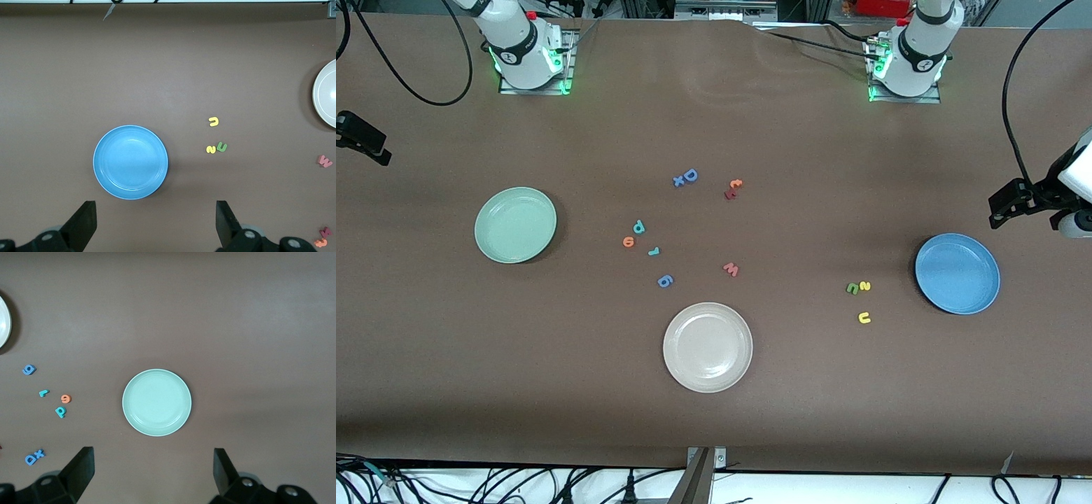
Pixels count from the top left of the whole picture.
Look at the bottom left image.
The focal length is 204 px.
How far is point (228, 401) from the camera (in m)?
0.604
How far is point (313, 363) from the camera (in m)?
0.587
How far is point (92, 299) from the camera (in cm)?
56.9
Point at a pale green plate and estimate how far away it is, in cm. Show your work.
Location: (157, 403)
Edge pixels: (121, 403), (191, 403)
Span in pixels = 191 − 121 = 70 px
True span ≈ 20.1 cm
Depth = focal length × true span ÷ span in pixels = 204 × 20.1 ÷ 70 = 58.6 cm
